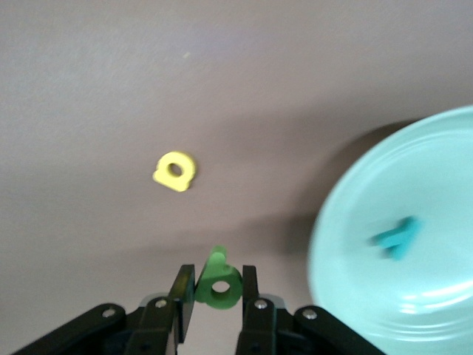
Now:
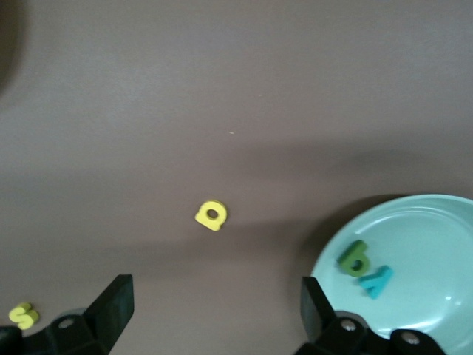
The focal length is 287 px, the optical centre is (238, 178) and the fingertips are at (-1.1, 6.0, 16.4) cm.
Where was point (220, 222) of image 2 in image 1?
[187, 179]
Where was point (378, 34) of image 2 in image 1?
out of view
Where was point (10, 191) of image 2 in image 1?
out of view
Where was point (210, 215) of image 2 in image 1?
[173, 171]
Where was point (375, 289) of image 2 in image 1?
[398, 248]
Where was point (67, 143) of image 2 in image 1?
out of view
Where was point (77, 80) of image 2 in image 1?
out of view
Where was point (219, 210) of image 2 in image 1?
[184, 163]
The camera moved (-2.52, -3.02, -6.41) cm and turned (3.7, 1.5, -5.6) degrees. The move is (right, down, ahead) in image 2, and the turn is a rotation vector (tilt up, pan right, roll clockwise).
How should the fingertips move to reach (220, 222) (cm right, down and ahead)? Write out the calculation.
In image 1: (187, 179)
Lens distortion: small
Corrected for the turn = (187, 179) rotated by (-3.7, -1.5, 5.6) degrees = (178, 192)
Disparity in x = 178 - 220 = -42 px
Pixels from centre = 178 - 238 = -60 px
Depth = (focal length · move right - pixels from centre · move ahead) / disparity = (287 · (-2.52) - (-60) · (-6.41)) / (-42) = (-723.24 - 384.6) / (-42) = -1107.84 / (-42) = 26.4 cm
Right of the camera = (x - centre x) · depth / focal length = (220 - 238) · 26.4 / 287 = -1.7 cm
Down from the camera = (y - centre y) · depth / focal length = (222 - 178) · 26.4 / 287 = 4.0 cm
From the fingertips = (right, down, depth) - fingertips = (-1.7, 4.0, 26.4) - (-1.1, 6.0, 16.4) = (-0.6, -2.0, 10.0) cm
Between the fingers? no
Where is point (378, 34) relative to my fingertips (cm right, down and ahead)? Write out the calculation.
In image 1: out of view, so can't triangulate
Depth ≈ 23.1 cm
Right of the camera ≈ 11.5 cm
Down from the camera ≈ -11.8 cm
From the fingertips = (right, down, depth) - fingertips = (11.5, -11.8, 23.1) - (-1.1, 6.0, 16.4) = (12.6, -17.8, 6.7) cm
Between the fingers? no
